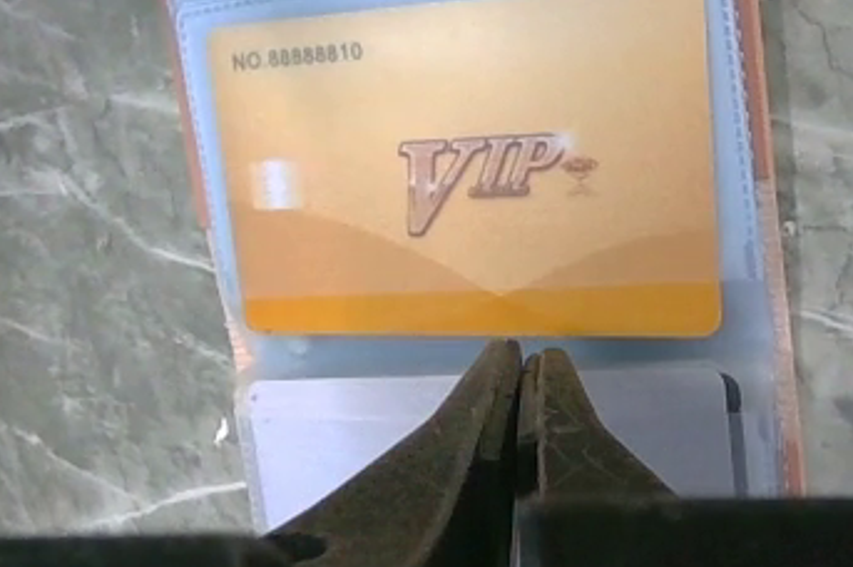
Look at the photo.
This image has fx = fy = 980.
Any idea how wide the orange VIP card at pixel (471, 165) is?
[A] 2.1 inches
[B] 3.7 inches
A

